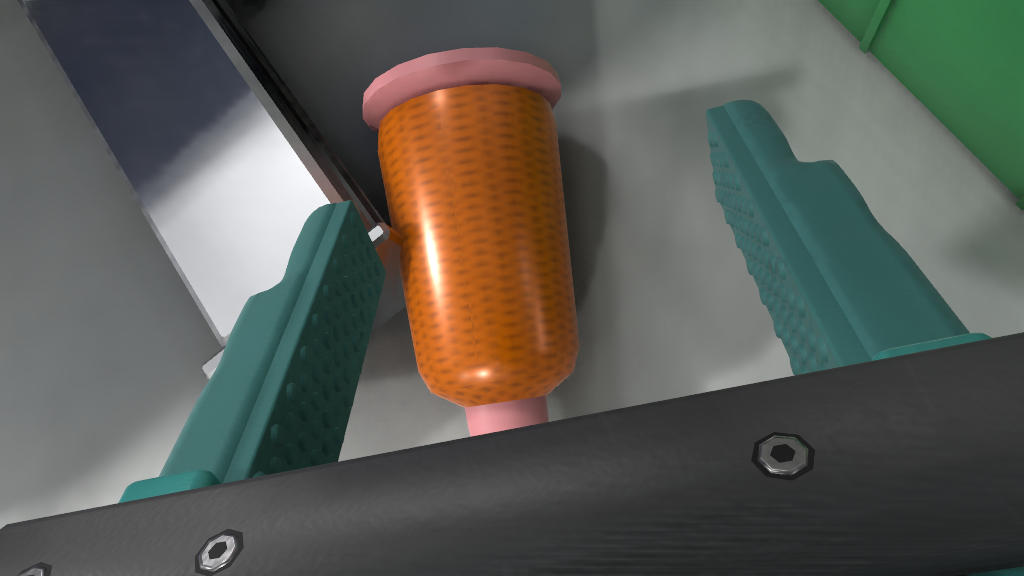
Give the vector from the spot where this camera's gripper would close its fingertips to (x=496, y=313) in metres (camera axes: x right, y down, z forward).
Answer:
(-0.009, 0.026, 0.051)

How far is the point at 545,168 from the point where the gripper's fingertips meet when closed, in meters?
0.07

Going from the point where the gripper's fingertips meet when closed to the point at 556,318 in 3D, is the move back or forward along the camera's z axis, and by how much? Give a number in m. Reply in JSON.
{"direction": "forward", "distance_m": 0.059}

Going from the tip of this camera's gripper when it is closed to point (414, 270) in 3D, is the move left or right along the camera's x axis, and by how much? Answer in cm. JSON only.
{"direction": "left", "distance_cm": 3.3}

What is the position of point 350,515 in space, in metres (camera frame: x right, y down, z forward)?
(-0.015, 0.021, 0.066)

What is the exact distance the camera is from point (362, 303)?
14.5 cm

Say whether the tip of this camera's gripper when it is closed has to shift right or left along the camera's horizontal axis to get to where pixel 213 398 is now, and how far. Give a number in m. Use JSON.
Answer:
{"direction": "left", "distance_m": 0.049}

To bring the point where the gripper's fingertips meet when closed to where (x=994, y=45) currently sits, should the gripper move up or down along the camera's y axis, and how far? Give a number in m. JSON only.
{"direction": "up", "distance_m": 0.045}

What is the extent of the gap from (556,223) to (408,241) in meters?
0.04

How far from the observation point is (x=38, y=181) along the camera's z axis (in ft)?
1.03

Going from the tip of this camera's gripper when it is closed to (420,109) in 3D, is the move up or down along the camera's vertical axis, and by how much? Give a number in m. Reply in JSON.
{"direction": "up", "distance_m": 0.033}

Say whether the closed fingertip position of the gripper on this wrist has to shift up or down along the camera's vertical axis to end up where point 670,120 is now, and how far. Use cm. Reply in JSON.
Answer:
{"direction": "up", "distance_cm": 4.0}

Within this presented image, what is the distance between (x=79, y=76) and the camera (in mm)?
249

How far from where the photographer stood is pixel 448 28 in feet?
0.93

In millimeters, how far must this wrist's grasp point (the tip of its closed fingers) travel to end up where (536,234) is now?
59

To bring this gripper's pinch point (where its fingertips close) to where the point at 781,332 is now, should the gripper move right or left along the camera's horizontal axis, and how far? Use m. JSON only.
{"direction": "right", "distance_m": 0.036}

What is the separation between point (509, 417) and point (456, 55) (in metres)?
0.11

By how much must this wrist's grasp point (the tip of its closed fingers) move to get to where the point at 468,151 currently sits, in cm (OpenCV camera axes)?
(-1.7, -2.0, 5.6)

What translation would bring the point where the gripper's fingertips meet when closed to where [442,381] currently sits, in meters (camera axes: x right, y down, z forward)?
(-0.025, 0.046, 0.058)

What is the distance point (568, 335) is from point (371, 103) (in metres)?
0.09
